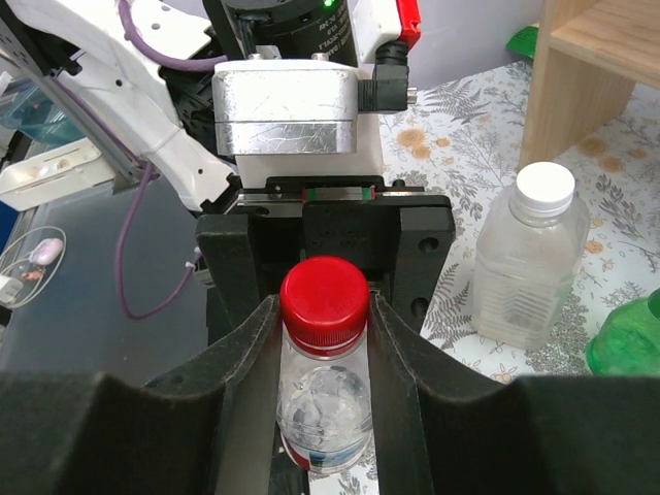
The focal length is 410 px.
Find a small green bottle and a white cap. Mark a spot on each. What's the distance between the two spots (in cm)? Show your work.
Small green bottle: at (626, 344), depth ≈ 33.4 cm
White cap: at (543, 191), depth ≈ 28.6 cm
Difference across the image ≈ 15.4 cm
Depth difference = 33.4 - 28.6 = 4.8 cm
Straight-line distance = √(difference across the image² + depth difference²) = √(15.4² + 4.8²) = 16.1 cm
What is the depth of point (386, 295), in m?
0.20
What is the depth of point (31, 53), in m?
0.35
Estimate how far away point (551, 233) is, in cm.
30.0
